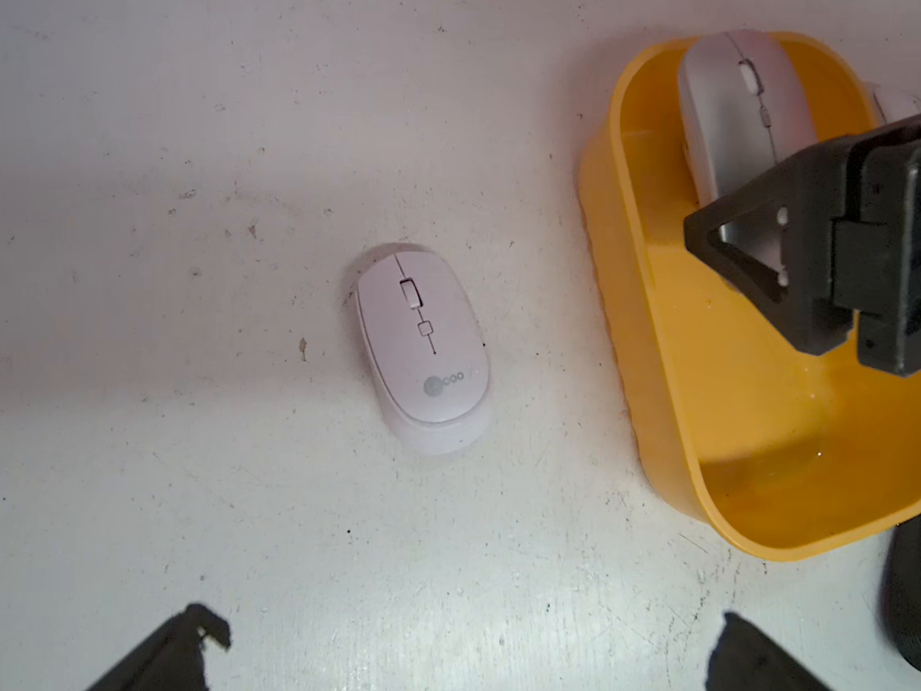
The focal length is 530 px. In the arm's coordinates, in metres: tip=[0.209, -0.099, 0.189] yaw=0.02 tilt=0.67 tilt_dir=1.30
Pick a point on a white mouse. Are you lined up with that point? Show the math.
White mouse: pixel (424, 343)
Where the gripper would land if lowered straight down: (375, 520)
Gap right in the image ≈ 0.020 m
Gap up in the image ≈ 0.081 m
Image right, in the arm's axes = (cos(yaw), sin(yaw)) = (cos(0.02), sin(0.02)) = (1.000, 0.020)
Image up, in the arm's axes = (-sin(yaw), cos(yaw)) = (-0.020, 1.000)
Move = gap right · image right + gap up · image up = 0.020 · (1.000, 0.020) + 0.081 · (-0.020, 1.000) = (0.018, 0.081) m
Goal = tip + move = (0.209, -0.099) + (0.018, 0.081) = (0.227, -0.018) m
Distance to move = √(0.018² + 0.081²) = 0.083 m
Lined up (within 0.02 m)? 0.083 ≥ 0.02, so no
